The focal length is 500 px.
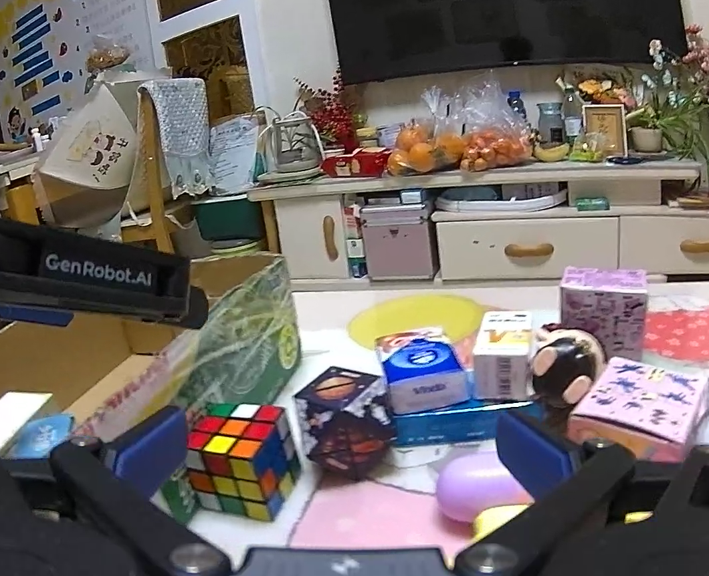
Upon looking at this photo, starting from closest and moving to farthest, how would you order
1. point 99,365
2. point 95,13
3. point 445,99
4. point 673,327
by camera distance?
point 673,327, point 99,365, point 445,99, point 95,13

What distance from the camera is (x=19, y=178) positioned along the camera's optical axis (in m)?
1.331

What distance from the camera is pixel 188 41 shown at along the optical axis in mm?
1701

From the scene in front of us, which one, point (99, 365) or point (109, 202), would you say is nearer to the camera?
point (99, 365)

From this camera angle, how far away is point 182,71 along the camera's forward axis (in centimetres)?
175.8

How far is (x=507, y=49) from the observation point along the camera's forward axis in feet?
4.445

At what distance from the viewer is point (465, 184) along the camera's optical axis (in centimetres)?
132.1

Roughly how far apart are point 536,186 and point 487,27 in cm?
53.1

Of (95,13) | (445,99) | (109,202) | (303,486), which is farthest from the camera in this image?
(95,13)

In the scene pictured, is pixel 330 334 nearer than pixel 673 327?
No

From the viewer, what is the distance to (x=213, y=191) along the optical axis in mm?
1758

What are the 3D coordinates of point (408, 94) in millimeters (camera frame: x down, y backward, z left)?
(-637, -1549, -178)

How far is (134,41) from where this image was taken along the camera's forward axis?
176.6 cm

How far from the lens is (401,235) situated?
140.0 centimetres

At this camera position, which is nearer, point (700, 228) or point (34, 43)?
point (700, 228)

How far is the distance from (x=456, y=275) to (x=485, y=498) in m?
1.189

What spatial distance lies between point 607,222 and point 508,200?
0.289 meters

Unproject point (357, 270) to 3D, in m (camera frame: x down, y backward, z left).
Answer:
(-0.054, -1.527, -0.009)

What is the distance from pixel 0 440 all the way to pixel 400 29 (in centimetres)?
155.6

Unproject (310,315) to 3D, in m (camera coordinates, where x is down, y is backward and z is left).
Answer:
(0.030, -0.535, 0.047)

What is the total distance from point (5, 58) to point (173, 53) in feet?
4.214

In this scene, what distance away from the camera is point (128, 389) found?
0.233 meters

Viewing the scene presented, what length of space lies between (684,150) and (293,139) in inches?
47.50
